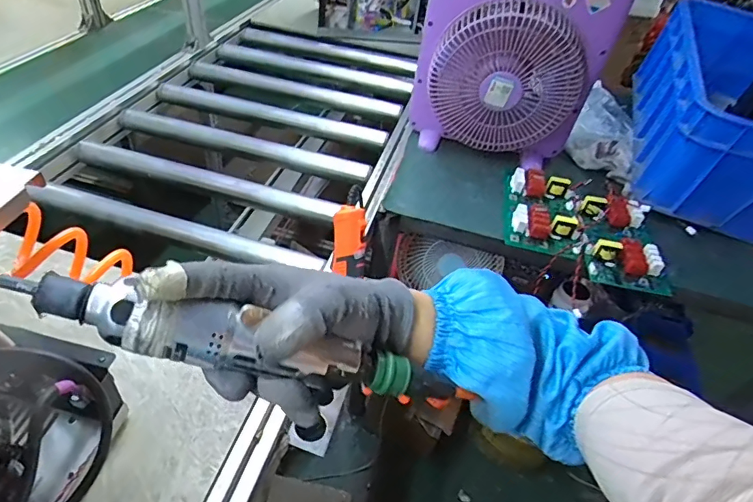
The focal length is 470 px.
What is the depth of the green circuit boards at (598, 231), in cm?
80.1
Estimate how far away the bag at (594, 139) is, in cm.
98.4
